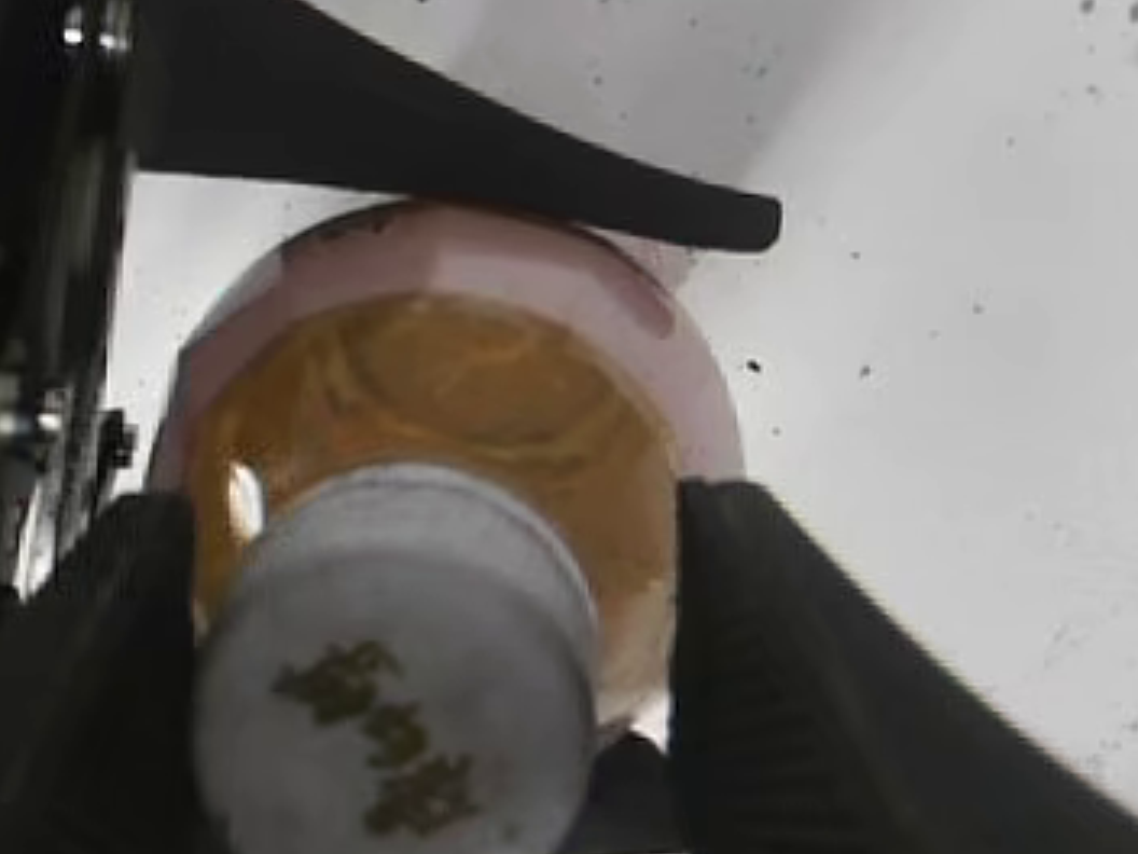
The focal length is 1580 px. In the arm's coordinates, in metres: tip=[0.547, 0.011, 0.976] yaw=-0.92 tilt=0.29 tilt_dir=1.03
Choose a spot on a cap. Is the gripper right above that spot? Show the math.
Cap: pixel (396, 693)
Where the gripper would land: (442, 614)
Error right in the picture ≈ -0.002 m
Error up in the picture ≈ 0.001 m
Picture right, in the arm's axes = (cos(yaw), sin(yaw)) = (cos(-0.92), sin(-0.92)) = (0.606, -0.796)
Picture up, in the arm's axes = (-sin(yaw), cos(yaw)) = (0.796, 0.606)
Move = error right * picture right + error up * picture up = -0.002 * (0.606, -0.796) + 0.001 * (0.796, 0.606) = (0.000, 0.002) m
Goal = tip + move = (0.547, 0.011) + (0.000, 0.002) = (0.547, 0.013) m
Length of the move = sqrt(0.000^2 + 0.002^2) = 0.002 m
Lined up (within 0.02 m)? 0.002 < 0.02, so yes
